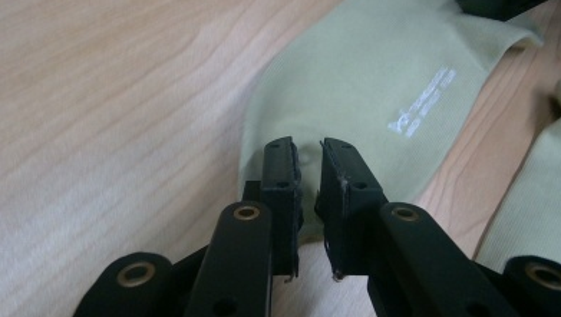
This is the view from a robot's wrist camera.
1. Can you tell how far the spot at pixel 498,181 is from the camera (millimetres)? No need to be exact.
132
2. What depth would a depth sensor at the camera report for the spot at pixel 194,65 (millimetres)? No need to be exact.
125
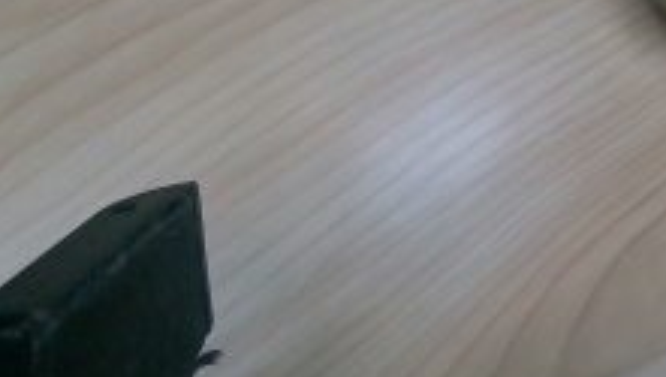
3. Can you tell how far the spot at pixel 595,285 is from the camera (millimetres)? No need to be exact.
128
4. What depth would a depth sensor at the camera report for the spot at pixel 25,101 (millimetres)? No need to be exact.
150
